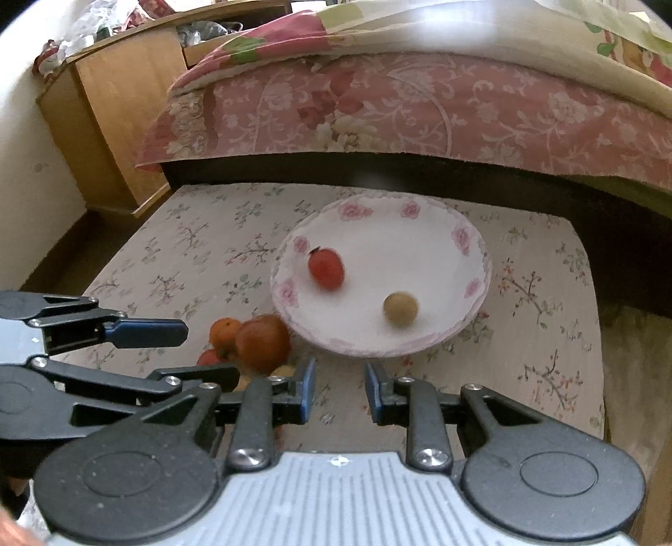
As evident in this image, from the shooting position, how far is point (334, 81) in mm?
297

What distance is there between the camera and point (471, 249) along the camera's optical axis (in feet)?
0.827

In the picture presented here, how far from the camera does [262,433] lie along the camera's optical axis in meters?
0.064

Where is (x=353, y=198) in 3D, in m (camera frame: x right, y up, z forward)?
(0.014, 0.096, 0.313)

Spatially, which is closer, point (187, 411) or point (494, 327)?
point (187, 411)

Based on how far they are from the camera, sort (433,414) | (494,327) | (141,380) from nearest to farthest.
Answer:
1. (433,414)
2. (141,380)
3. (494,327)

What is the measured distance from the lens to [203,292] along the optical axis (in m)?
0.308

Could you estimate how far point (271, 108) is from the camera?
1.118 ft

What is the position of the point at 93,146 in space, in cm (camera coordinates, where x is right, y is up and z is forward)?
(-69.8, 41.1, 61.0)

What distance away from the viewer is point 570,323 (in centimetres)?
21.4

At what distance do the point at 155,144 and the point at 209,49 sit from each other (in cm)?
64.9

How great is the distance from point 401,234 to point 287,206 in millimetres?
158

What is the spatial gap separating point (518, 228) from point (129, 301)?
0.451 metres

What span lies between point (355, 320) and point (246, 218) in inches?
8.48

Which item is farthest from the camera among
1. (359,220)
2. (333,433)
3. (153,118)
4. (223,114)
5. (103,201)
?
(103,201)

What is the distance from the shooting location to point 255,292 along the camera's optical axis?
296 millimetres

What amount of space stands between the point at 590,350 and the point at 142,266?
499 millimetres

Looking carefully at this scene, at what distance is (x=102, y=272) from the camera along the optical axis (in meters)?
0.360

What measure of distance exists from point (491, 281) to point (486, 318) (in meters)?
0.042

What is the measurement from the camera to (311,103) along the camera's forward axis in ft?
1.047

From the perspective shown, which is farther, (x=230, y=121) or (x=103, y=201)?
(x=103, y=201)

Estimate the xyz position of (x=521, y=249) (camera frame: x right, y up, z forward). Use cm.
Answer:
(18.1, 4.2, 27.4)

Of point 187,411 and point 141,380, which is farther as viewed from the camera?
point 141,380
